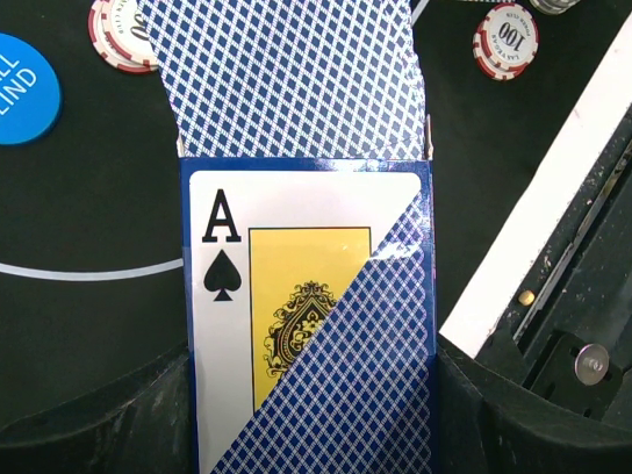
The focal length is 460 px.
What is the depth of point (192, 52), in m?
0.11
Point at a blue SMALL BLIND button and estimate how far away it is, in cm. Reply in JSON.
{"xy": [14, 93], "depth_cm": 21.2}
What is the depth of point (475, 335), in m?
0.30
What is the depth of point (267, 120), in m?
0.11
